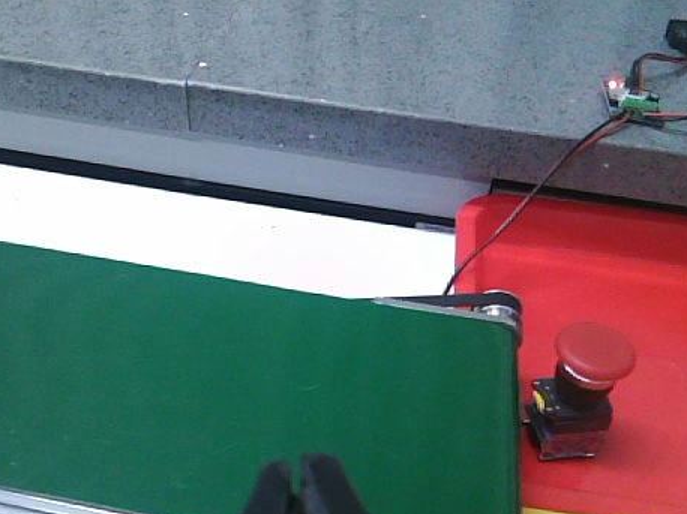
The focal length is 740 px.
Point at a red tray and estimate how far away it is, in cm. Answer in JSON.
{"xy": [684, 283], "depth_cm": 52.2}
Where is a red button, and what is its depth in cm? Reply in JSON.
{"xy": [594, 351], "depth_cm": 36.8}
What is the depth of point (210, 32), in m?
0.567
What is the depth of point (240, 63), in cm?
53.2
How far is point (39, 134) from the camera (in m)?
0.578
